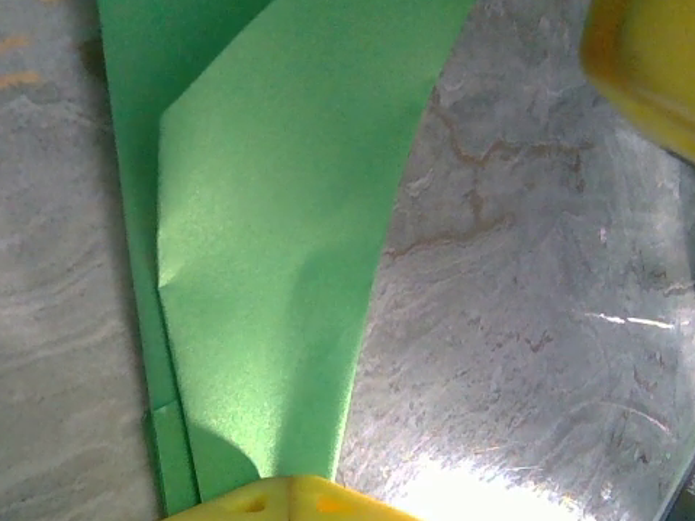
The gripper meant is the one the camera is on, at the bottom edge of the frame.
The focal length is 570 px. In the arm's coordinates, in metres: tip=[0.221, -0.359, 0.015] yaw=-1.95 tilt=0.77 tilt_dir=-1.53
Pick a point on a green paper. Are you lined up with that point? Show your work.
Green paper: at (274, 70)
Spot straight below the gripper: (273, 503)
Gap right in the picture: about -0.003 m
Gap up in the picture: about 0.068 m
Picture right, in the arm's axes = (cos(yaw), sin(yaw)) = (cos(-1.95), sin(-1.95)) = (-0.370, -0.929)
Picture up, in the arm's axes = (-sin(yaw), cos(yaw)) = (0.929, -0.370)
Move = gap right * picture right + gap up * picture up = -0.003 * (-0.370, -0.929) + 0.068 * (0.929, -0.370) = (0.064, -0.022) m
New position = tip + move = (0.221, -0.359) + (0.064, -0.022) = (0.285, -0.381) m
Length of the move = sqrt(0.064^2 + (-0.022)^2) = 0.068 m
Lined up (within 0.02 m)? 0.068 >= 0.02, so no
